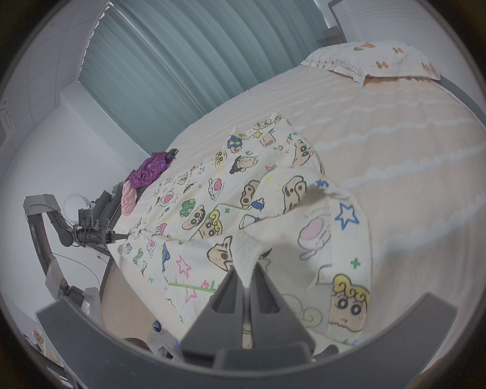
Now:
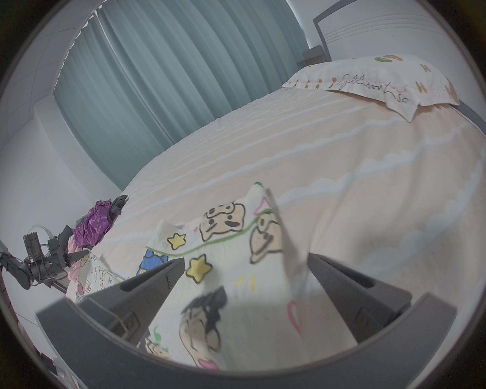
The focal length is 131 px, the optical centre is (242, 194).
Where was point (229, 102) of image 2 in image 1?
[256, 77]
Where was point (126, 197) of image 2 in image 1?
[176, 149]
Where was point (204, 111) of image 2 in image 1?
[234, 84]
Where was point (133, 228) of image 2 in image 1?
[200, 152]
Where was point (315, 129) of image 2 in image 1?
[306, 94]
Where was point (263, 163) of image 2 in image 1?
[278, 110]
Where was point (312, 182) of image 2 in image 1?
[295, 112]
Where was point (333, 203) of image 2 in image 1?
[299, 115]
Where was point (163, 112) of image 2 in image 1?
[195, 86]
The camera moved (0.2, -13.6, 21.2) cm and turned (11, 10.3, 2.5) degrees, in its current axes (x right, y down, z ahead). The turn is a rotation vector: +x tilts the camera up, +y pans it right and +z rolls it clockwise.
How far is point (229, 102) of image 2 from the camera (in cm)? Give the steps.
Match in image 1: (256, 77)
Lens distortion: too large to triangulate
Depth ≈ 106.6 cm
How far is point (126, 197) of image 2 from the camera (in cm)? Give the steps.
Match in image 1: (176, 149)
Lens distortion: too large to triangulate
Depth ≈ 51.0 cm
